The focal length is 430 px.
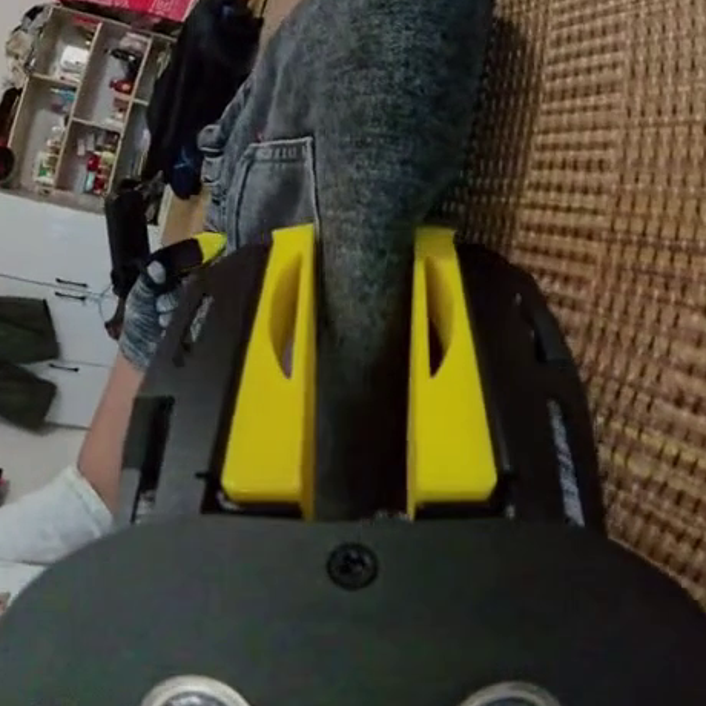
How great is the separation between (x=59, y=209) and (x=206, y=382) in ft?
8.50

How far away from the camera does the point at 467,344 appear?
0.08 m

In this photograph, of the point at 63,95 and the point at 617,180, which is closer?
the point at 617,180

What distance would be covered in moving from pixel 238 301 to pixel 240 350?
13mm

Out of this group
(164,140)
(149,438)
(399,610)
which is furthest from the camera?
(164,140)

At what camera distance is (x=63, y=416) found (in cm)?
233.1

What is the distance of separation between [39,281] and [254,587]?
2694 millimetres

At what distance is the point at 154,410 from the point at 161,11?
8.637ft

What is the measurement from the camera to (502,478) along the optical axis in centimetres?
6.9

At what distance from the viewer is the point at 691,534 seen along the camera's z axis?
0.07 m

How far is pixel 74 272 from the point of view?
2.14 meters

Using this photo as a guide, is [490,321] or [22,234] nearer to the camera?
[490,321]

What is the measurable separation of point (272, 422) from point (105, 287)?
8.461 feet

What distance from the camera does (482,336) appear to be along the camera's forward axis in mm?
85

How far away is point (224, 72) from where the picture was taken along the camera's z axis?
472mm

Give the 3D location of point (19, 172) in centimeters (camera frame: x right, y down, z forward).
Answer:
(-215.3, -98.3, 209.3)

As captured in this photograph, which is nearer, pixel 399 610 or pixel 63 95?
pixel 399 610

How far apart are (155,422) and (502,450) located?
60 millimetres

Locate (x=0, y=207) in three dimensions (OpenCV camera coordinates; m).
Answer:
(-1.932, -0.641, 1.798)

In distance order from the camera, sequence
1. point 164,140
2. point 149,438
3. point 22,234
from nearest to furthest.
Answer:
point 149,438, point 164,140, point 22,234

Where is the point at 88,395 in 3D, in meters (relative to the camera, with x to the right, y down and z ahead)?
(-1.570, 0.331, 2.359)

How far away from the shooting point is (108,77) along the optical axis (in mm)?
2075

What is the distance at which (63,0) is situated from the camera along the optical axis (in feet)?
5.18
